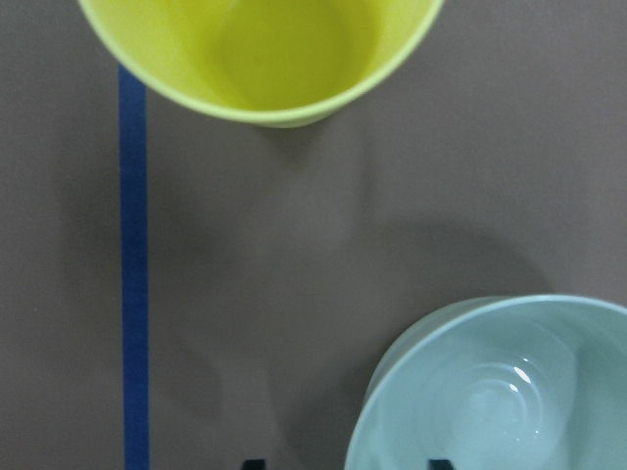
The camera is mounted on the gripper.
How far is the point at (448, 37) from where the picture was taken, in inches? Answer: Approximately 6.6 in.
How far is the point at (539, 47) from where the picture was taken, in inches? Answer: Approximately 6.6 in.
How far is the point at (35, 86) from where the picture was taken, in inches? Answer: Approximately 6.6 in.
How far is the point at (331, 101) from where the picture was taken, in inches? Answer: Approximately 3.5 in.
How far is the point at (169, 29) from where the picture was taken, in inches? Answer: Approximately 5.1 in.
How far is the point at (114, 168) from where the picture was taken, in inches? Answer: Approximately 6.7 in.
